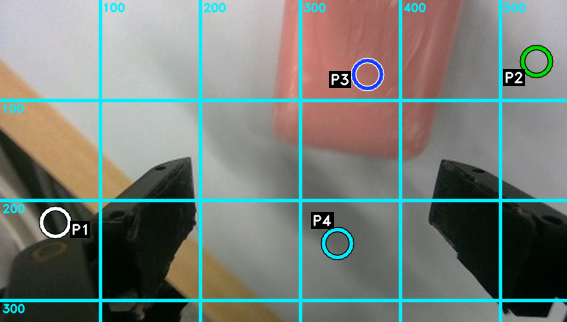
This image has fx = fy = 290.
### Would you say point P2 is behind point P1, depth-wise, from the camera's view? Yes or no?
no

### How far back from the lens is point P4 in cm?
14.0 centimetres

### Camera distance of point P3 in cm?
9.0 centimetres

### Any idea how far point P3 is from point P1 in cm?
16.8 centimetres

